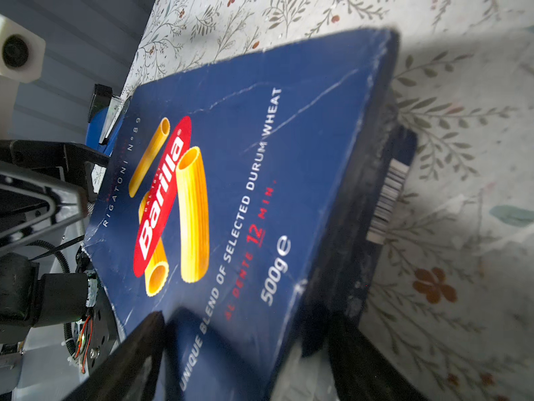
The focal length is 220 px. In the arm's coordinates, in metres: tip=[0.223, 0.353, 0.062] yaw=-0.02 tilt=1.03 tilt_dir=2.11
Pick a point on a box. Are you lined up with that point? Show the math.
Box: at (232, 174)
Where the gripper would land if it went straight down: (243, 323)
Offset right in the picture ≈ 0.013 m (measured parallel to the ground, though from here the point appears left of the landing spot)
Offset up in the picture ≈ 0.052 m
Picture right, in the arm's axes = (cos(yaw), sin(yaw)) = (cos(-0.02), sin(-0.02)) = (1.000, -0.020)
Picture up, in the arm's axes = (-sin(yaw), cos(yaw)) = (0.020, 1.000)
Move = offset right * picture right + offset up * picture up = 0.013 * (1.000, -0.020) + 0.052 * (0.020, 1.000) = (0.014, 0.052) m
New position = tip + move = (0.223, 0.353) + (0.014, 0.052) = (0.237, 0.405) m
Distance to move = sqrt(0.014^2 + 0.052^2) = 0.054 m
Lined up (within 0.02 m)? 0.054 >= 0.02, so no
